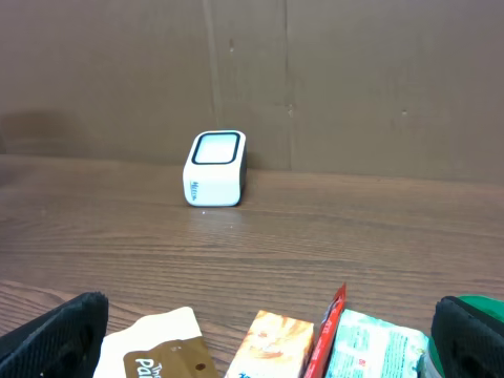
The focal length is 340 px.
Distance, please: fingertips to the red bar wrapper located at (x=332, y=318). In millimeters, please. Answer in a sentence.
Distance from the claw tips to the red bar wrapper located at (x=332, y=318) is estimated at 217 mm.
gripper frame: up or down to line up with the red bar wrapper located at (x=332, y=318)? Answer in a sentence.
In the gripper's frame, the vertical direction toward the red bar wrapper located at (x=332, y=318) is down.
